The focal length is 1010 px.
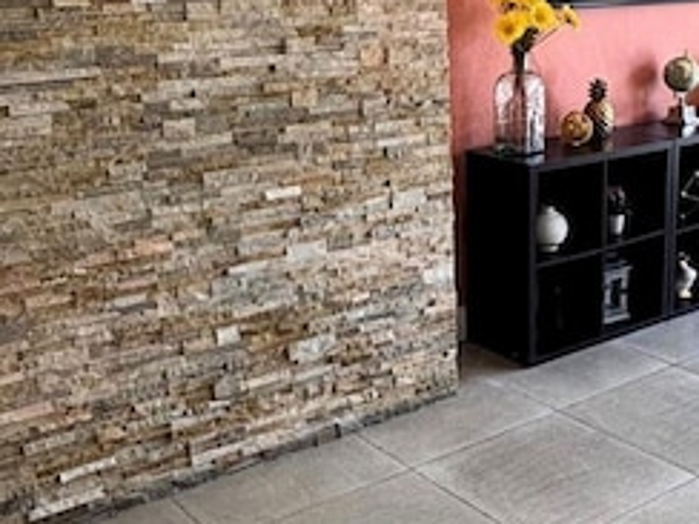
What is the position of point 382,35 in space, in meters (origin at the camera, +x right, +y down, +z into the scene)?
(0.10, -0.69, 3.07)

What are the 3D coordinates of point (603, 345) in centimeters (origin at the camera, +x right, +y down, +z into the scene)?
(96, 32, 375)

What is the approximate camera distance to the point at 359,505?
9.28ft

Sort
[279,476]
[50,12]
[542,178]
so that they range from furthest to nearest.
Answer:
[542,178], [279,476], [50,12]

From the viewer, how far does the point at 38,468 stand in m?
2.81

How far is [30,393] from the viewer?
2753 mm

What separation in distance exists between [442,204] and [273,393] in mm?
807

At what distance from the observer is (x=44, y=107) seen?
2.60m

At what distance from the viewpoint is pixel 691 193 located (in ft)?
13.1

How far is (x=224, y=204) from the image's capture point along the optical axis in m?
2.90

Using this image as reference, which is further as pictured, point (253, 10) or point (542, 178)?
point (542, 178)

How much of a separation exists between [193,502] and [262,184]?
35.2 inches

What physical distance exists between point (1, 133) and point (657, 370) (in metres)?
2.23

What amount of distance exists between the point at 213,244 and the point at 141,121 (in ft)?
1.31

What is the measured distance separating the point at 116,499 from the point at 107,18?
1.28 m

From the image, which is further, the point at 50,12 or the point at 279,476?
the point at 279,476

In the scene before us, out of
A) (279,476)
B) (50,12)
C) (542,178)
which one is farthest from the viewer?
(542,178)

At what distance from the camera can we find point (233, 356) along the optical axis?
3.02 meters

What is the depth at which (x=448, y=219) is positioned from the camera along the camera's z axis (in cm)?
336

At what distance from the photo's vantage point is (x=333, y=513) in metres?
2.80

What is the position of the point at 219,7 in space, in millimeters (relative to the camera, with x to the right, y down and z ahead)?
(-341, -688, 2765)

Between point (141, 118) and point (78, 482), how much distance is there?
972 millimetres

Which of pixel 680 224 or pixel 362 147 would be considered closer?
pixel 362 147
